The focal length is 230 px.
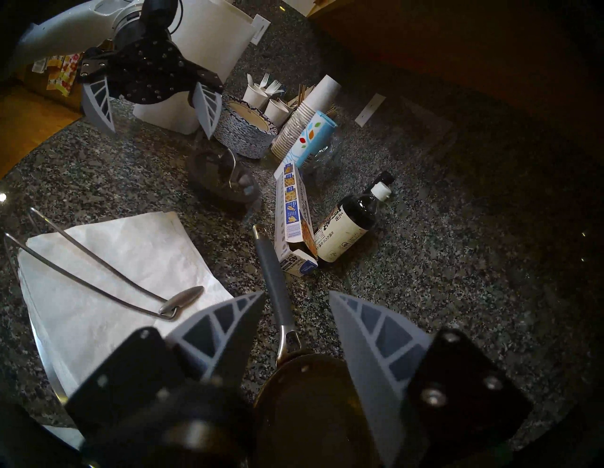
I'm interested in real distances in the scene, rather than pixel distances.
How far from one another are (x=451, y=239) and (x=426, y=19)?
377 millimetres

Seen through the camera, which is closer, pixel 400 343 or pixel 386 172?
pixel 400 343

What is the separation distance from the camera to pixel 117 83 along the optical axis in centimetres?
19.1

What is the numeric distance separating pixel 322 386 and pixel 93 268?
28.2 cm

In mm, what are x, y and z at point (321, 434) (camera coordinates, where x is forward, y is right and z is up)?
(230, 27, -232)

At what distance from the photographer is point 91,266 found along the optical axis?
181mm

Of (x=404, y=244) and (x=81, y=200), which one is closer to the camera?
(x=81, y=200)

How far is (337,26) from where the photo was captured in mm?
680

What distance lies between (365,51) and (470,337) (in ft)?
2.995

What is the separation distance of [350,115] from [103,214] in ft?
2.562

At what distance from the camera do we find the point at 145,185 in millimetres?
346

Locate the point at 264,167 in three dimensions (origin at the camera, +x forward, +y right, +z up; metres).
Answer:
(0.659, -0.098, 0.188)

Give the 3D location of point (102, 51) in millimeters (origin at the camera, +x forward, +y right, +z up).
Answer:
(179, -208, 193)

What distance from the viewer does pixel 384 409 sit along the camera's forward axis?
2.65 inches

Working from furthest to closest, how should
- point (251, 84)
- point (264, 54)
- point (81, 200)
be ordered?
1. point (264, 54)
2. point (251, 84)
3. point (81, 200)

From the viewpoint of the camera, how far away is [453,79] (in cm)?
42.4

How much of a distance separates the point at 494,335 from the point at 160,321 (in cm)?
37.5

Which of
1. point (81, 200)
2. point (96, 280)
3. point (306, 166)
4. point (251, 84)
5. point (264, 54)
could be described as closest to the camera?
point (96, 280)

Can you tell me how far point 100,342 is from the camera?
149mm

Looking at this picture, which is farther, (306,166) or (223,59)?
(306,166)

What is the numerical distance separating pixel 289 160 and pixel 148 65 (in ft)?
1.444

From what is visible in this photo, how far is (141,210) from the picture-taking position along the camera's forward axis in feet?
1.023

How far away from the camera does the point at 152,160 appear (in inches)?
15.41
